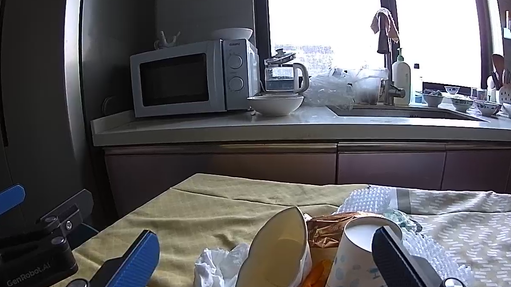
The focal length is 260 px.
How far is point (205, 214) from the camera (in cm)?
40.3
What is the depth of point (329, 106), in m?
1.051
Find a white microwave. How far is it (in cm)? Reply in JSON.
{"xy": [194, 80], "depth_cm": 84.7}
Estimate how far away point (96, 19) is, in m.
0.685
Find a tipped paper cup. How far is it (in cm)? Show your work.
Location: (273, 267)
Edge pixels: (249, 249), (300, 272)
Apparent size = √((300 - 249)² + (272 - 249)²) = 56 px
True size ≈ 4.3 cm
Distance from the camera = focal length × true size / apparent size = 260 × 4.3 / 56 = 20.0 cm
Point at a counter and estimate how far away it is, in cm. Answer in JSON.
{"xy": [305, 124], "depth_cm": 66.1}
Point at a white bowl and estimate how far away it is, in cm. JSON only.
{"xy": [275, 104], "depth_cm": 79.6}
